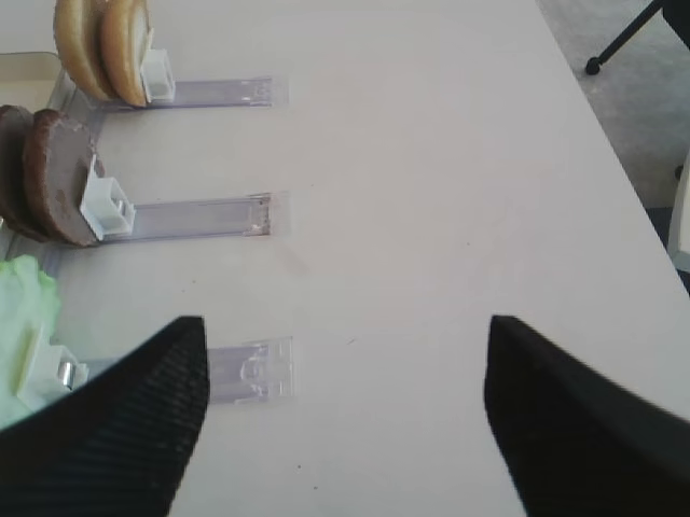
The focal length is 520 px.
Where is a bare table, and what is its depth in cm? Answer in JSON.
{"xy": [431, 162], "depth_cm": 40.1}
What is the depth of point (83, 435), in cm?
7.0
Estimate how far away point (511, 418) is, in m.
0.107
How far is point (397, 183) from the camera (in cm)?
38.5
